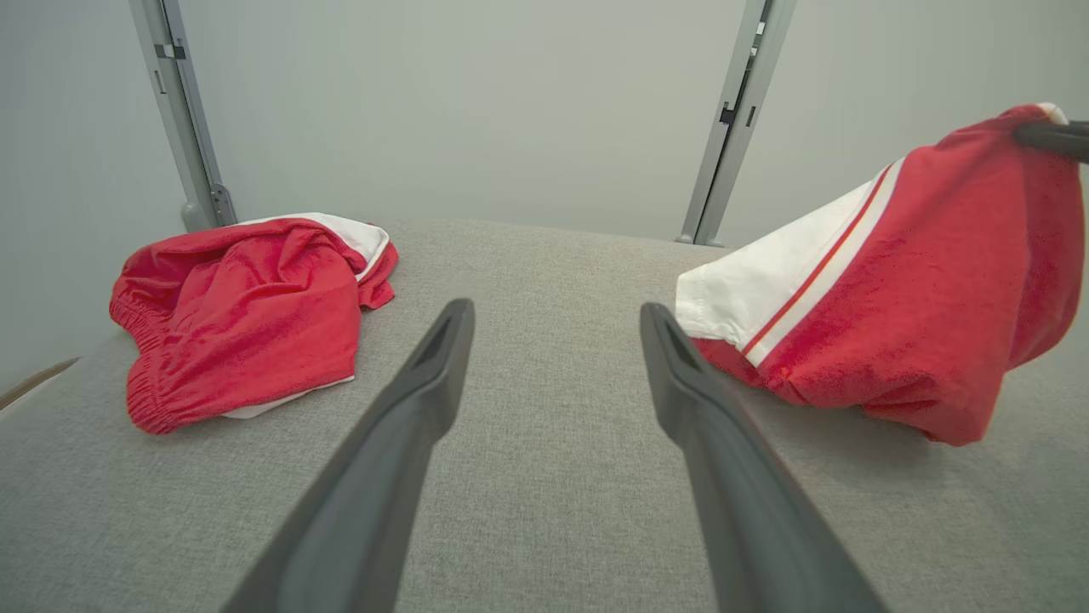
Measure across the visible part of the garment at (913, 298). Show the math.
Real size ≈ 15.3 cm
Edges: (855, 189), (985, 432)
Size in pixels = sqrt((985 - 855)^2 + (432 - 189)^2) = 276 px
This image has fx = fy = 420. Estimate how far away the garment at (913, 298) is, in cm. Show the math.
Distance = focal length * real size / size in pixels = 420 * 15.3 / 276 = 23.3 cm
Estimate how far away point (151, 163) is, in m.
0.63
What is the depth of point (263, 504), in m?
0.19
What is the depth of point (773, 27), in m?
0.67
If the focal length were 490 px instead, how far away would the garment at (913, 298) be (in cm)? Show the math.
Distance = focal length * real size / size in pixels = 490 * 15.3 / 276 = 27.2 cm
